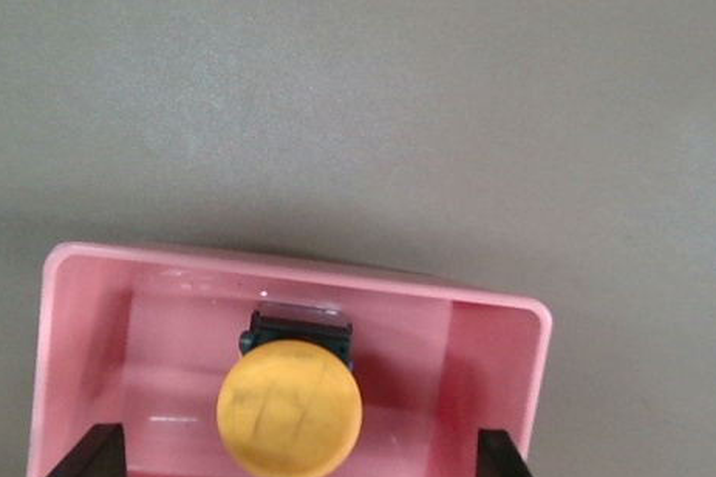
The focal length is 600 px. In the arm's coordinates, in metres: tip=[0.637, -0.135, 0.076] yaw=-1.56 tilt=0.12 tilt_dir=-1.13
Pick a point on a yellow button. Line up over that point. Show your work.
Yellow button: at (291, 411)
Going straight down, the gripper lands at: (306, 443)
Gap right in the picture ≈ -0.004 m
Gap up in the picture ≈ 0.011 m
Picture right, in the arm's axes = (cos(yaw), sin(yaw)) = (cos(-1.56), sin(-1.56)) = (0.011, -1.000)
Picture up, in the arm's axes = (-sin(yaw), cos(yaw)) = (1.000, 0.011)
Move = gap right × picture right + gap up × picture up = -0.004 × (0.011, -1.000) + 0.011 × (1.000, 0.011) = (0.011, 0.004) m
Target = tip + move = (0.637, -0.135) + (0.011, 0.004) = (0.648, -0.131) m
Distance to move = √(0.011² + 0.004²) = 0.012 m
Lined up already (within 0.02 m)? 0.012 < 0.02, so yes
